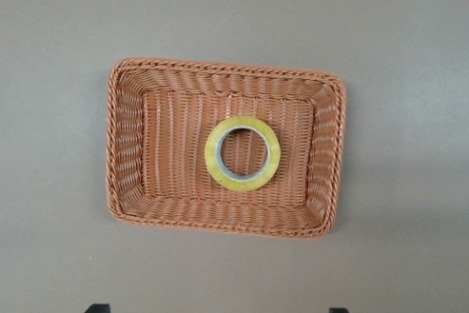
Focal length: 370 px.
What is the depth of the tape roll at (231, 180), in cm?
55.7
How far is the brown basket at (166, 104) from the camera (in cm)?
54.3
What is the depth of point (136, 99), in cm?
57.9
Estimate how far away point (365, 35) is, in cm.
56.9
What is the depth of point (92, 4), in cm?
57.5
